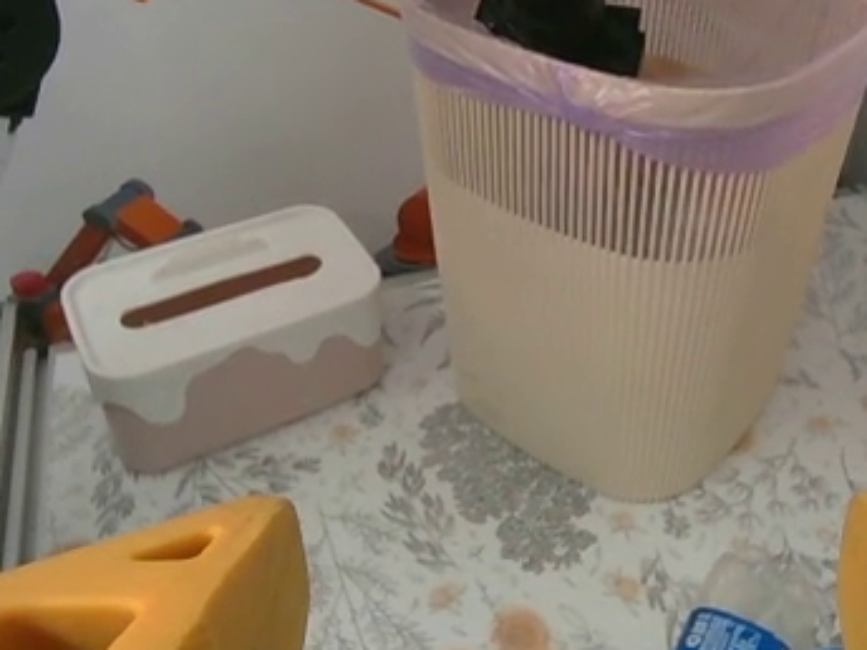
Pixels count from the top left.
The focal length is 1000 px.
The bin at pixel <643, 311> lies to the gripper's right.
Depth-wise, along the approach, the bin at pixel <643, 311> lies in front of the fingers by 37.5 cm.
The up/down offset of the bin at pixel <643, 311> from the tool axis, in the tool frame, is 22.4 cm down.
